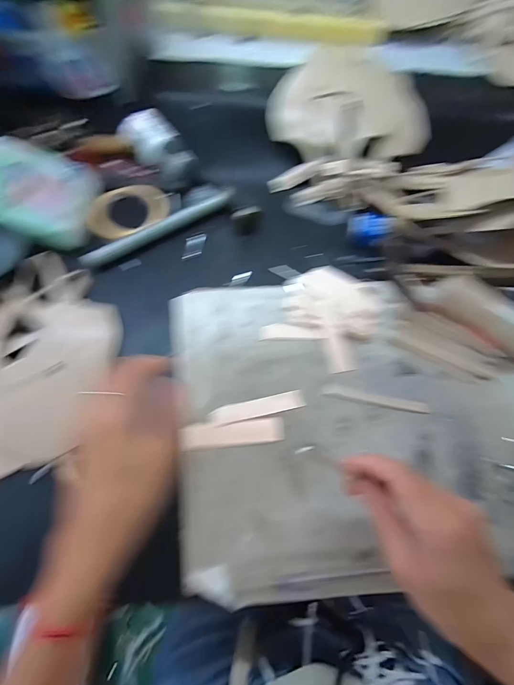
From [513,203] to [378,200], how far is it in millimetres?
164

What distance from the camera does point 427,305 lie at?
368mm

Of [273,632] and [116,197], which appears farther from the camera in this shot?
[116,197]

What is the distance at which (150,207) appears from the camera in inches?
18.29

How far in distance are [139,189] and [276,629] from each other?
59.5 cm

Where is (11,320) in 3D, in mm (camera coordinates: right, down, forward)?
(-276, -24, 356)

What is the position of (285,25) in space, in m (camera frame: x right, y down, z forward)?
(0.049, -0.551, 0.550)

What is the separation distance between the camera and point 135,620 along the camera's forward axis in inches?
32.01

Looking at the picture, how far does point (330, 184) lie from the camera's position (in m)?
0.478

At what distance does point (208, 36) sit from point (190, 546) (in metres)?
0.732

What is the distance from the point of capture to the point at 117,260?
414 mm

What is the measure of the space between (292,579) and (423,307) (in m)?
0.308

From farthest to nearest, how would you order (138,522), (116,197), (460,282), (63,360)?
(116,197), (460,282), (63,360), (138,522)

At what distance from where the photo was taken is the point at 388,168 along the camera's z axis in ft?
1.505

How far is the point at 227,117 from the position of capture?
47.3cm

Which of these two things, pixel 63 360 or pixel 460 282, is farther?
pixel 460 282

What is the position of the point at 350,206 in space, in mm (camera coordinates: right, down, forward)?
(143, -208, 483)

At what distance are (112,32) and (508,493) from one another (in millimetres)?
676

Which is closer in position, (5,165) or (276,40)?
(5,165)

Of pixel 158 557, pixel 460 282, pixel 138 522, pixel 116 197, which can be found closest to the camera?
pixel 138 522

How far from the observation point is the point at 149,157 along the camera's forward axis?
0.463 m

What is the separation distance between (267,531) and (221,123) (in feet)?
1.762

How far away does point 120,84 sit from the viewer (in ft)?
1.393
